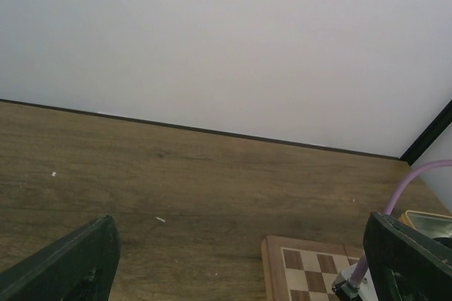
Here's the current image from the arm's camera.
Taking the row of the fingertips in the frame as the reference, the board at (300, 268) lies below it.
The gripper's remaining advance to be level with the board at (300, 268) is 235 millimeters.
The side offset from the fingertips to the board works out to 91 millimeters to the right.
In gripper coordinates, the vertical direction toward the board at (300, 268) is down.
